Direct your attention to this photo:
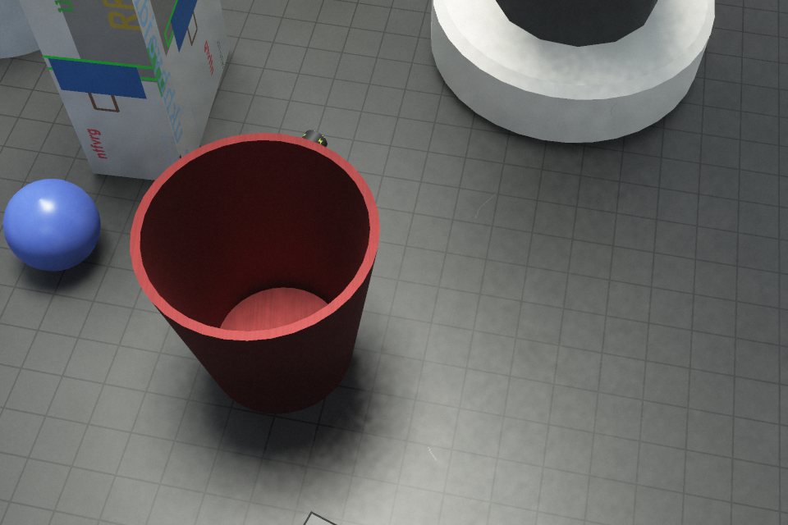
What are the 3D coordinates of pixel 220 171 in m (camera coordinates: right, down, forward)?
(-0.057, -0.030, 0.328)

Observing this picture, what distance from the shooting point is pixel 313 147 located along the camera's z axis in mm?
321

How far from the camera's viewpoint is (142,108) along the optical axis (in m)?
0.372

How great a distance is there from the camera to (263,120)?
429mm

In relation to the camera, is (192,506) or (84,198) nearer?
(192,506)

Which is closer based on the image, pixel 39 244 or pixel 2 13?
pixel 39 244

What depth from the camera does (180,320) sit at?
287 mm

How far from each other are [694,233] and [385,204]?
0.124 m

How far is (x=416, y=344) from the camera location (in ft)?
1.219

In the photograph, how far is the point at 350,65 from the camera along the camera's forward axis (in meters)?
0.446

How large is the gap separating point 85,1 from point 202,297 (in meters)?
0.107

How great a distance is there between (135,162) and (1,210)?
0.058 metres

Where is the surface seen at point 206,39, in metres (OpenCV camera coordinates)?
(-0.078, -0.092, 0.412)

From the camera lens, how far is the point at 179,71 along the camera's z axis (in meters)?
0.382

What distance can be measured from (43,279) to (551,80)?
0.700 ft

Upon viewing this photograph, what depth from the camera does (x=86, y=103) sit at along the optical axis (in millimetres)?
374
